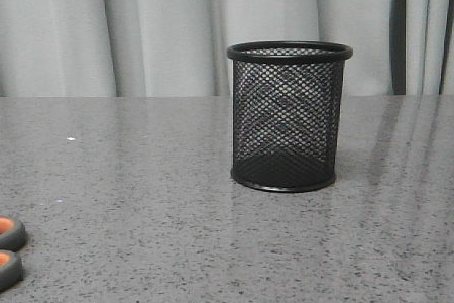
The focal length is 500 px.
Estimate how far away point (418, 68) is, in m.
0.676
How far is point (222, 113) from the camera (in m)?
0.750
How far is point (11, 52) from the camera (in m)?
0.698
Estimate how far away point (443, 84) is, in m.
0.701
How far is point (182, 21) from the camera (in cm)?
63.9
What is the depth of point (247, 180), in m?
0.369
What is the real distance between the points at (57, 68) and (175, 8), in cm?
19.4
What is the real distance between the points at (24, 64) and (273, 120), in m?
0.493
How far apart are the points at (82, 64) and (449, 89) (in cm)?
50.9
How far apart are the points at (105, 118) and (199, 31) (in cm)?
17.2
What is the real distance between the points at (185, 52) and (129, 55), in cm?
9.4
